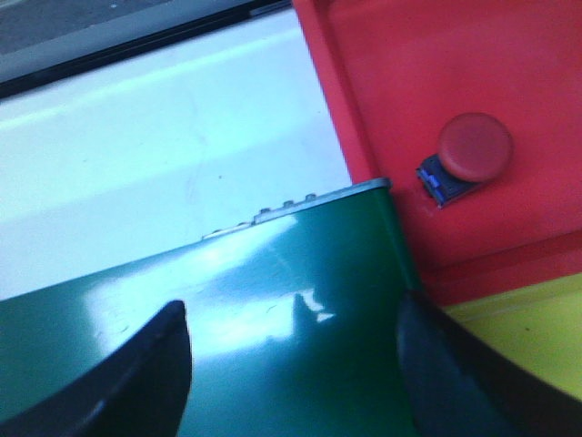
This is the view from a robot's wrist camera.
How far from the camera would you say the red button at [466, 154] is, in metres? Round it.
0.24 metres
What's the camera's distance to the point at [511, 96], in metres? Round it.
0.32 metres
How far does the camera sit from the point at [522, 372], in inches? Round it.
3 inches
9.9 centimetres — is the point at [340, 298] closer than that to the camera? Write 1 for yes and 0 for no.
0
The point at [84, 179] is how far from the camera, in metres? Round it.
0.35 metres
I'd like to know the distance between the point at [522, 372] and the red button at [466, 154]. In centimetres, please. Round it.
18 centimetres
